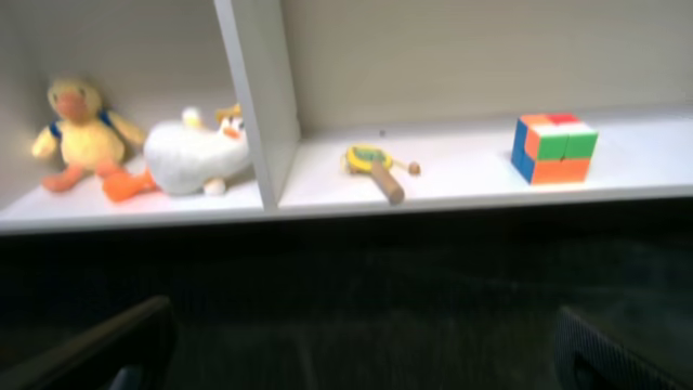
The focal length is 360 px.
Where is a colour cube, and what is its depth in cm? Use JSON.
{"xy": [554, 144], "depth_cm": 31.5}
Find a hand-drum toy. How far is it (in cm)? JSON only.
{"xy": [366, 160], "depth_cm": 38.1}
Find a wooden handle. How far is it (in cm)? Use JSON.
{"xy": [388, 184], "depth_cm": 34.0}
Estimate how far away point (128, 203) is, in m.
0.372
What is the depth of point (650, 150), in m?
0.377
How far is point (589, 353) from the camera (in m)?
0.078
